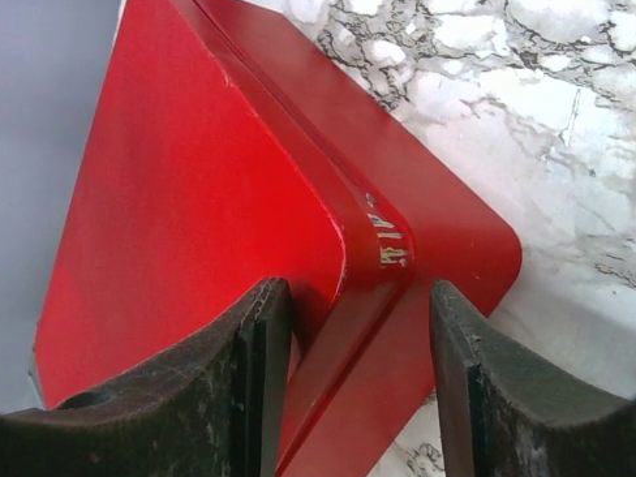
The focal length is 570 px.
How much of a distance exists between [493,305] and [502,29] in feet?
0.31

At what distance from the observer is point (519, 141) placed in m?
0.18

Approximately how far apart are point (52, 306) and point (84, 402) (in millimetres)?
294

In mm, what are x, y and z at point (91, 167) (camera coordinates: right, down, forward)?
(-112, -36, 296)

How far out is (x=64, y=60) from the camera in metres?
0.51

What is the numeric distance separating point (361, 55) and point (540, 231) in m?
0.12

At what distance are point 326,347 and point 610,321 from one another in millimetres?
84

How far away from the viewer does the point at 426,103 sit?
0.21m

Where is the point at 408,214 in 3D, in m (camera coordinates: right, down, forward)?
(0.025, -0.007, 0.153)

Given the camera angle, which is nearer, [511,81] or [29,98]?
[511,81]

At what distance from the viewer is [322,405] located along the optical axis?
0.16 meters

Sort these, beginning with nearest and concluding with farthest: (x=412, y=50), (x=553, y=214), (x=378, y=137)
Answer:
1. (x=553, y=214)
2. (x=378, y=137)
3. (x=412, y=50)

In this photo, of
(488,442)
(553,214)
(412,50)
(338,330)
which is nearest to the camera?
(488,442)

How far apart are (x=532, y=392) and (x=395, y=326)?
0.08 meters

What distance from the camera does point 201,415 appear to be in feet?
0.27

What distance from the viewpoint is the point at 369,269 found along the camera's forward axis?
0.14m

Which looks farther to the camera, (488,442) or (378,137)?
(378,137)

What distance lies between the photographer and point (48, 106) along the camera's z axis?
1.692ft

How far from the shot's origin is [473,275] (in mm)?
164

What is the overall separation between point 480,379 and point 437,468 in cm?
13.9

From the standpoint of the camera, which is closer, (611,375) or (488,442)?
(488,442)

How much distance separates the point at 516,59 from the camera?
18.2cm

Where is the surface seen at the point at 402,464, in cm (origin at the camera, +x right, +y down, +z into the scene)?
(3.3, 8.8, 21.9)
